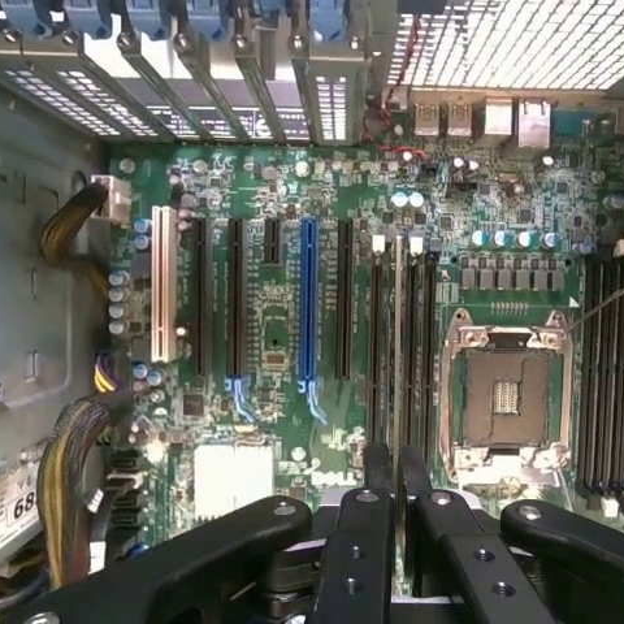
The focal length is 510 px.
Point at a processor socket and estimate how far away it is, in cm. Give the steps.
Pixel: (506, 390)
Edges: (440, 394), (571, 397)
Size in the image = √((571 − 440)² + (397 − 394)²) = 131 px
Real size ≈ 7.7 cm
Distance from the camera = focal length × real size / size in the image = 510 × 7.7 / 131 = 30.0 cm
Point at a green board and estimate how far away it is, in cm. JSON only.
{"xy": [273, 333], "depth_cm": 29.3}
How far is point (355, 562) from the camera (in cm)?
8.4
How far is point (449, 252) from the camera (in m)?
0.292
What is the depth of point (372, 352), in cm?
29.2
